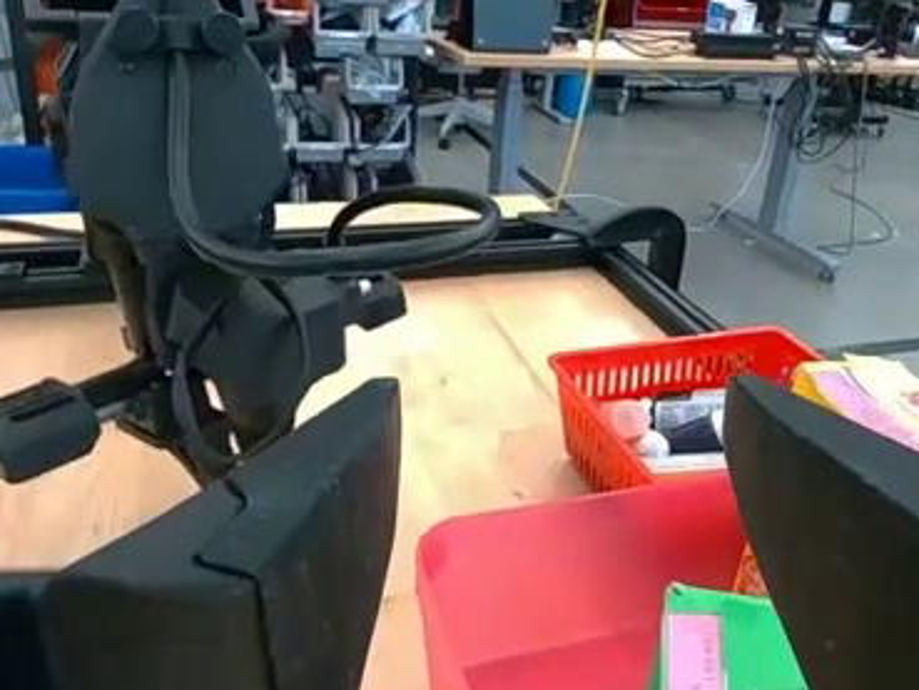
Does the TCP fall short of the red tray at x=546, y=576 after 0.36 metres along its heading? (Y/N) N
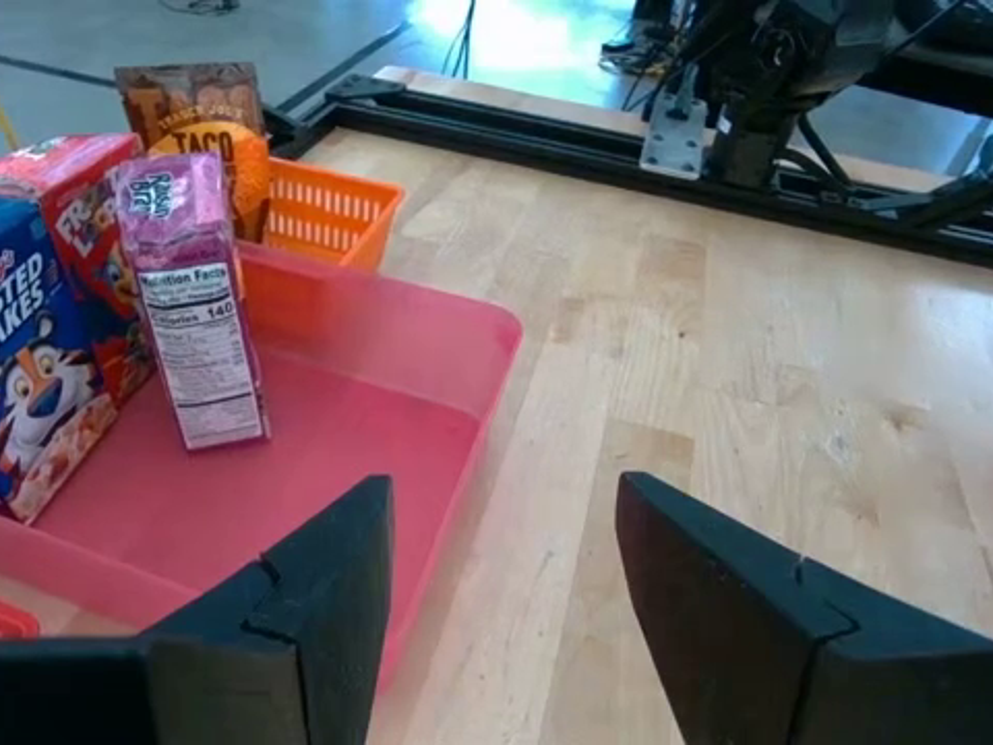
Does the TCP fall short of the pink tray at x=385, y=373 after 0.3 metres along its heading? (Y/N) N
